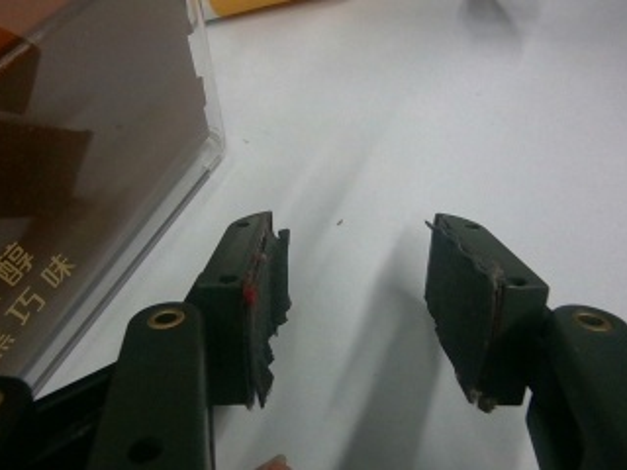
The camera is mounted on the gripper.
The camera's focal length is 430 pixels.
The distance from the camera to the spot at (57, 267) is 8.9 cm.
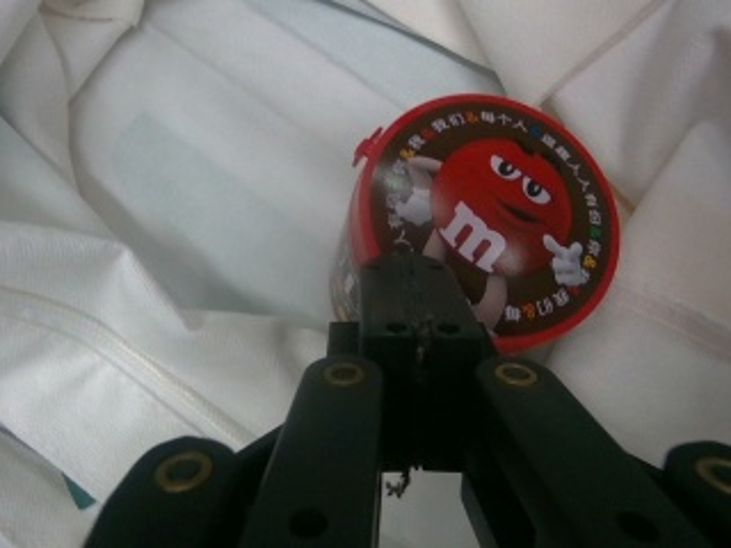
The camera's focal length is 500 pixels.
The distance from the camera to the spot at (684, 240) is 13.9 cm.
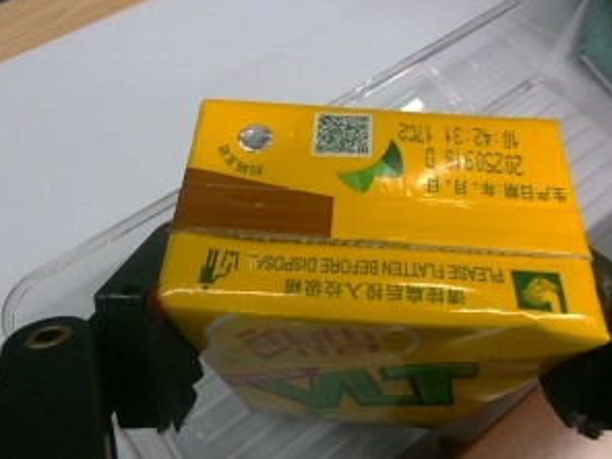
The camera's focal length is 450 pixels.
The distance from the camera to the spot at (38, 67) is 25.4 cm.
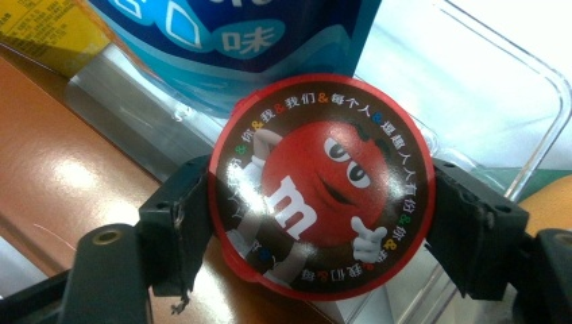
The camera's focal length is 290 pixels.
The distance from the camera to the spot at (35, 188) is 10.3 cm.
